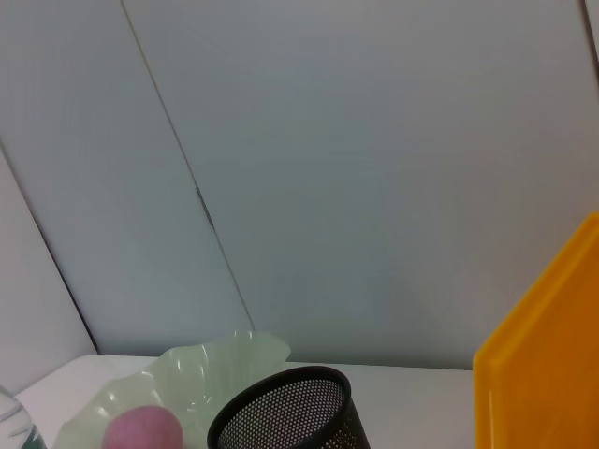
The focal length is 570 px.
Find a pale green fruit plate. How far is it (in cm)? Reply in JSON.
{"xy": [220, 369], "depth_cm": 58.3}
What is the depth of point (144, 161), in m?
0.65
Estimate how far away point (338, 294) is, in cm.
55.1
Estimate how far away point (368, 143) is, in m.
0.46
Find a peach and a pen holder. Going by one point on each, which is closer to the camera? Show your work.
Peach: pixel (143, 431), depth ~ 46.2 cm
Pen holder: pixel (291, 412), depth ~ 35.3 cm
Comparison: 35.3 < 46.2
Closer to the camera: pen holder
